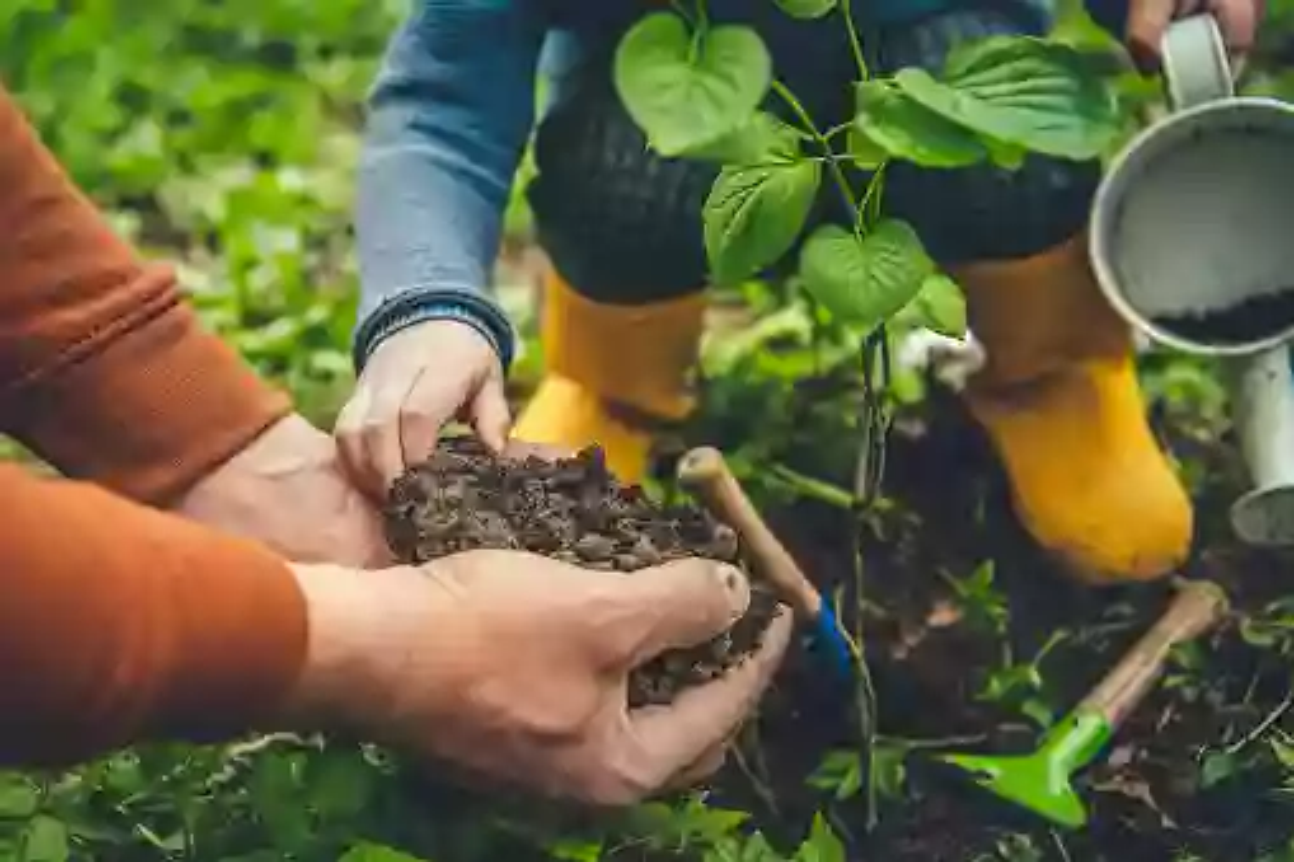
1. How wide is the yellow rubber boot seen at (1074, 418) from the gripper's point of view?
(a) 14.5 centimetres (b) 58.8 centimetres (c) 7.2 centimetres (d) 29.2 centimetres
(c) 7.2 centimetres
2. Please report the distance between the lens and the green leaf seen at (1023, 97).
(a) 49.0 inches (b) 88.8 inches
(a) 49.0 inches
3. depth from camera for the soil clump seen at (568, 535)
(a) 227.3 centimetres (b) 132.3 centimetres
(b) 132.3 centimetres
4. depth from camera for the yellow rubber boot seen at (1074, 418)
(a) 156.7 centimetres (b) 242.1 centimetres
(a) 156.7 centimetres
